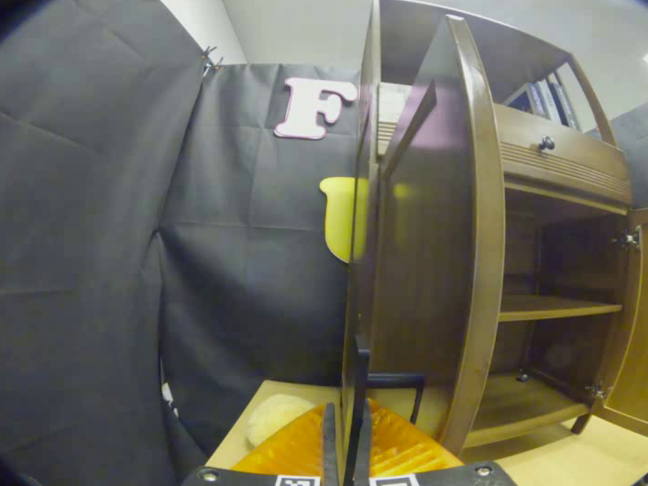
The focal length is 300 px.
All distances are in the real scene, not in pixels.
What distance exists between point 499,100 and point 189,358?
4.837 ft

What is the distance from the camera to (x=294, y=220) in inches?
36.97

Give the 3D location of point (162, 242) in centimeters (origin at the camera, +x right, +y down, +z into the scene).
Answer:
(-54.4, -0.7, 88.2)

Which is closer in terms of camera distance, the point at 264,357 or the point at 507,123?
the point at 507,123

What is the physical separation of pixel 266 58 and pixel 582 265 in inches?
107.07

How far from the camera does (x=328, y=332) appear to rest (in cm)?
90.2

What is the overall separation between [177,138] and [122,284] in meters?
0.61

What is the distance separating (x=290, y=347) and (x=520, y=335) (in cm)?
76.2

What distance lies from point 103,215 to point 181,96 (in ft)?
2.08

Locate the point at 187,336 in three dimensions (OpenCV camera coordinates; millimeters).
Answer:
(-463, 350, 861)

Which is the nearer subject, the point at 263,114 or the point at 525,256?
the point at 525,256

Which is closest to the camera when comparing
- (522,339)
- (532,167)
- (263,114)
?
(532,167)

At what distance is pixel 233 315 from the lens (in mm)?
887

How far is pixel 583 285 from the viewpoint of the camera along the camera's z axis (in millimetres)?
523

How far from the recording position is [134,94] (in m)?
0.67

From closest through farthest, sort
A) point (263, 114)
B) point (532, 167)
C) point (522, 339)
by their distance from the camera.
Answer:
point (532, 167), point (522, 339), point (263, 114)

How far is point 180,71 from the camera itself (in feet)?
2.88

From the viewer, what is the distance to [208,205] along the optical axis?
918 millimetres

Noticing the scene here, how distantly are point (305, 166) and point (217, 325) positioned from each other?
0.67 meters

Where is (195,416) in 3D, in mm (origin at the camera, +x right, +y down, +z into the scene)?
(-492, 720, 833)

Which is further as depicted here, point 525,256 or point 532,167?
point 525,256

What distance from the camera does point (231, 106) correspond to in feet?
3.32

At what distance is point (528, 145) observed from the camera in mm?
392
